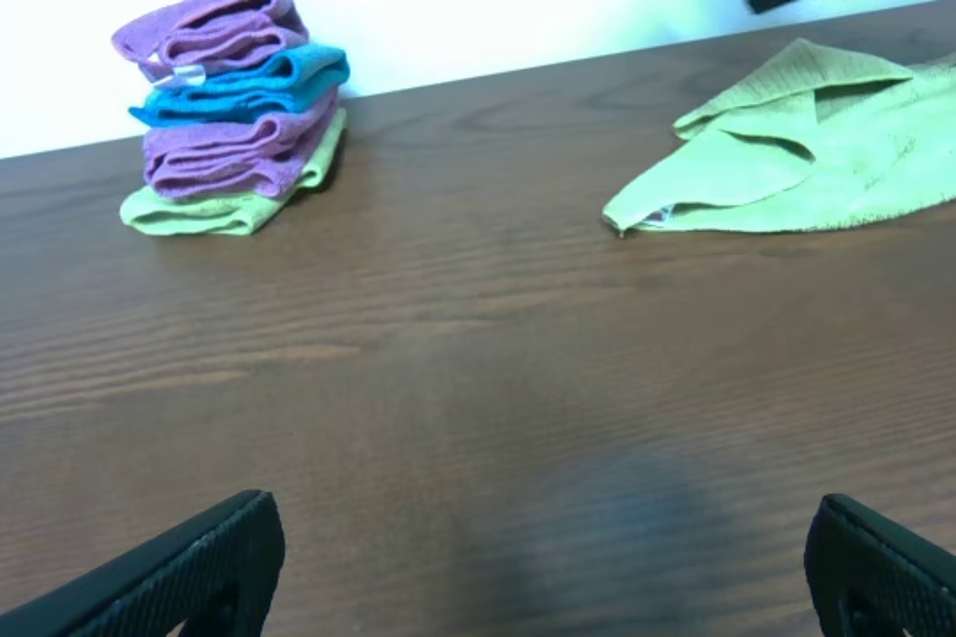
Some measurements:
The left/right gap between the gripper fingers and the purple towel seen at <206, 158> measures 23.2 centimetres left.
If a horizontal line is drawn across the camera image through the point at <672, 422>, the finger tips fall below it.
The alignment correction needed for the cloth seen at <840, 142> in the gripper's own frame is 21.5 centimetres right and 0.7 centimetres up.
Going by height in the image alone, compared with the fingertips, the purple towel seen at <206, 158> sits higher.
